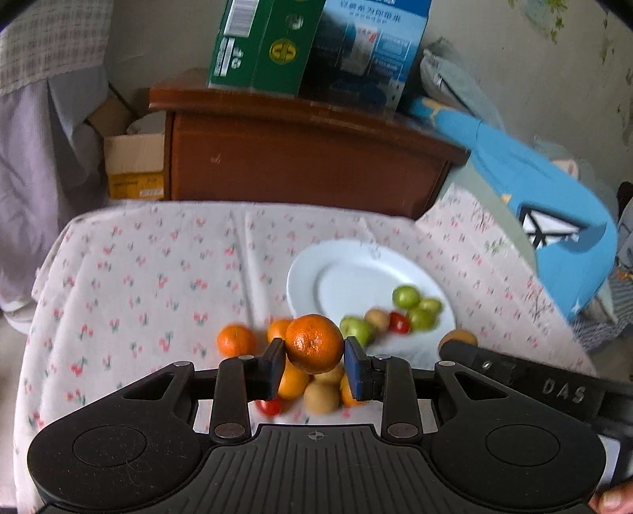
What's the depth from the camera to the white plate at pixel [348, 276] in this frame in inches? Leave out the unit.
13.9

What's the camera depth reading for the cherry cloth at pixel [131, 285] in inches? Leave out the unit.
10.2

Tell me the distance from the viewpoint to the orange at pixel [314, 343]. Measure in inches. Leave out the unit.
5.6

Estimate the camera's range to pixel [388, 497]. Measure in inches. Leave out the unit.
1.6

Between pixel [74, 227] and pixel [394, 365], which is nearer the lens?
pixel [394, 365]

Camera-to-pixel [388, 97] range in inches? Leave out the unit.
20.5

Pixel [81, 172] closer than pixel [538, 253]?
no

